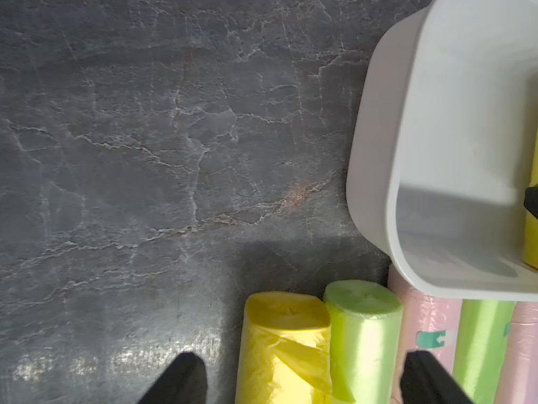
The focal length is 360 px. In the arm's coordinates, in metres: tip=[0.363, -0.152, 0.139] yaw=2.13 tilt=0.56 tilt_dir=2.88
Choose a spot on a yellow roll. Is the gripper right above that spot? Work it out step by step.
Yellow roll: at (284, 384)
Spot straight below the gripper: (207, 241)
Offset right in the image ≈ 0.030 m
Offset up in the image ≈ -0.064 m
Image right, in the arm's axes = (cos(yaw), sin(yaw)) = (cos(2.13), sin(2.13)) = (-0.531, 0.848)
Image up, in the arm's axes = (-sin(yaw), cos(yaw)) = (-0.848, -0.531)
Move = offset right × image right + offset up × image up = 0.030 × (-0.531, 0.848) + (-0.064) × (-0.848, -0.531) = (0.038, 0.059) m
Target = tip + move = (0.363, -0.152) + (0.038, 0.059) = (0.401, -0.093) m
Distance to move = √(0.038² + 0.059²) = 0.070 m
Lined up (within 0.02 m)? 0.070 ≥ 0.02, so no
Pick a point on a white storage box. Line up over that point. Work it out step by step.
White storage box: at (465, 64)
Spot straight below the gripper: (207, 241)
Offset right in the image ≈ 0.185 m
Offset up in the image ≈ 0.104 m
Image right, in the arm's axes = (cos(yaw), sin(yaw)) = (cos(2.13), sin(2.13)) = (-0.531, 0.848)
Image up, in the arm's axes = (-sin(yaw), cos(yaw)) = (-0.848, -0.531)
Move = offset right × image right + offset up × image up = 0.185 × (-0.531, 0.848) + 0.104 × (-0.848, -0.531) = (-0.186, 0.102) m
Target = tip + move = (0.363, -0.152) + (-0.186, 0.102) = (0.177, -0.050) m
Distance to move = √((-0.186)² + 0.102²) = 0.212 m
Lined up already (within 0.02 m)? 0.212 ≥ 0.02, so no
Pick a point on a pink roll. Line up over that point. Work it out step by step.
Pink roll: at (533, 324)
Spot straight below the gripper: (207, 241)
Offset right in the image ≈ 0.234 m
Offset up in the image ≈ -0.078 m
Image right, in the arm's axes = (cos(yaw), sin(yaw)) = (cos(2.13), sin(2.13)) = (-0.531, 0.848)
Image up, in the arm's axes = (-sin(yaw), cos(yaw)) = (-0.848, -0.531)
Move = offset right × image right + offset up × image up = 0.234 × (-0.531, 0.848) + (-0.078) × (-0.848, -0.531) = (-0.058, 0.240) m
Target = tip + move = (0.363, -0.152) + (-0.058, 0.240) = (0.305, 0.088) m
Distance to move = √((-0.058)² + 0.240²) = 0.247 m
Lined up already (within 0.02 m)? 0.247 ≥ 0.02, so no
